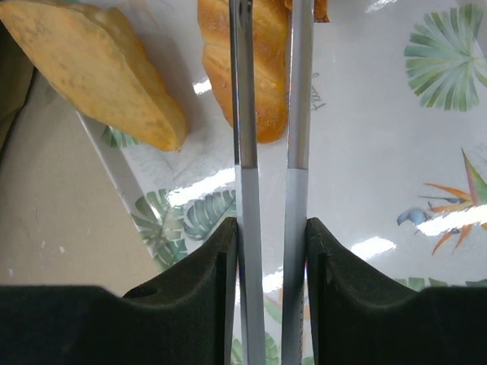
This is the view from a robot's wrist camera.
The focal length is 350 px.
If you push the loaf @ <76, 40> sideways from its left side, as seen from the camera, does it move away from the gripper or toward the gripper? toward the gripper
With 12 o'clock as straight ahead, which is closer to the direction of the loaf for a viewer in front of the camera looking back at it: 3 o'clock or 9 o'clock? 3 o'clock
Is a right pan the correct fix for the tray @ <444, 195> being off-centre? yes
